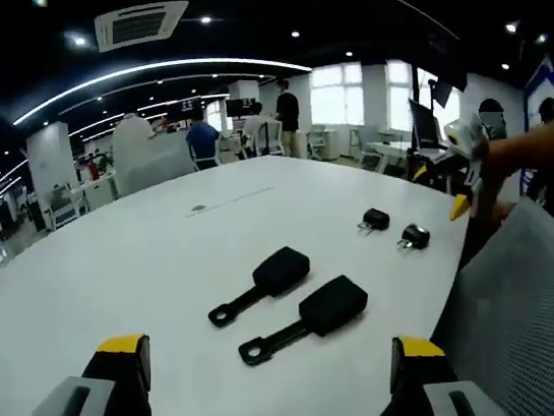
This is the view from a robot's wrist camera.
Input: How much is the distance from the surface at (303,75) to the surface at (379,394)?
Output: Roughly 249.3in in a straight line.
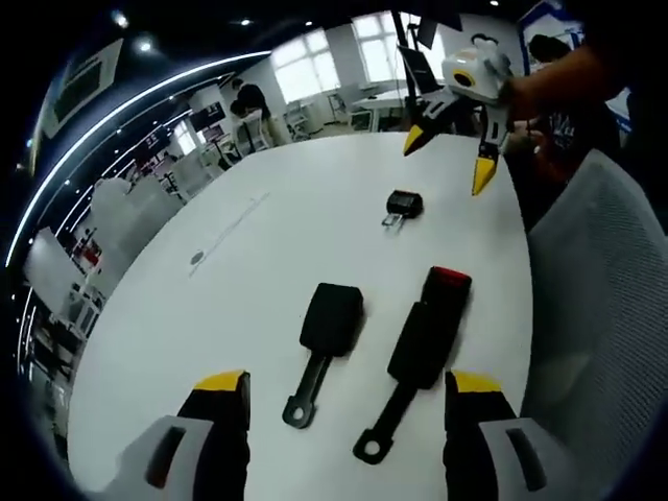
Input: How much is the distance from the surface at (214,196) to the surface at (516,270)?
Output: Roughly 34.1in in a straight line.
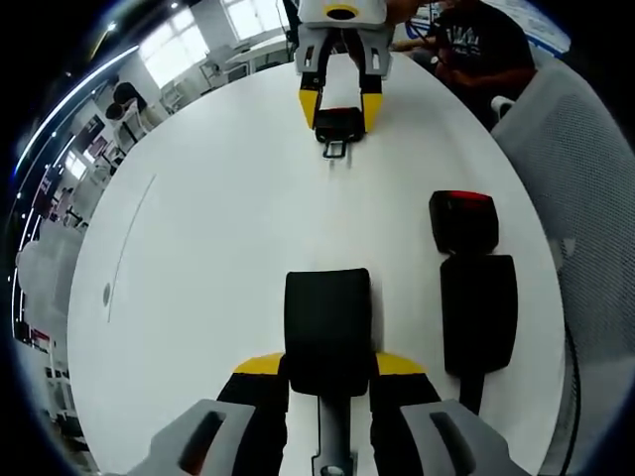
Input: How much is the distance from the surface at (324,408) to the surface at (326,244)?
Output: Roughly 4.7in in a straight line.
